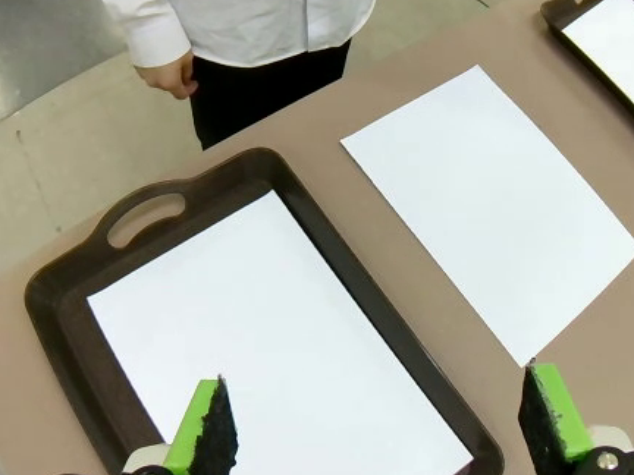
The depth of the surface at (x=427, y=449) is 0.438 metres.
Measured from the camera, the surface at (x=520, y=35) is 0.632 metres away.
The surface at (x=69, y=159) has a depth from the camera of 1.499 metres.
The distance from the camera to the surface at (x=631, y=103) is 0.567 metres.
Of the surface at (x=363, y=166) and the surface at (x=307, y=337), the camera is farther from the surface at (x=363, y=166).
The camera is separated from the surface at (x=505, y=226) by 0.526 metres.
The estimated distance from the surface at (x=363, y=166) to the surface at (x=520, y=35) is 0.307 metres.
